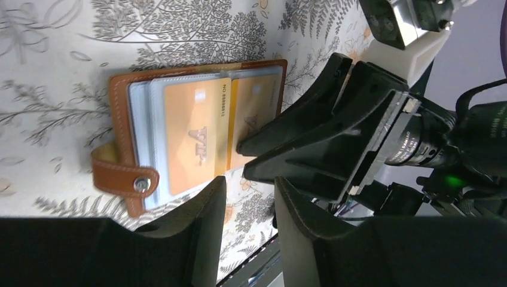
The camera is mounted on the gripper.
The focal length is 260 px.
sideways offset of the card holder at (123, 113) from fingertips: Left 75mm.
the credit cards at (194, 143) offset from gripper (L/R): Left 43mm.
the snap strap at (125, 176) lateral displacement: Left 73mm.
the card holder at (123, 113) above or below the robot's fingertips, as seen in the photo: Above.
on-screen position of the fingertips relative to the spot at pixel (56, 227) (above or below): Above.
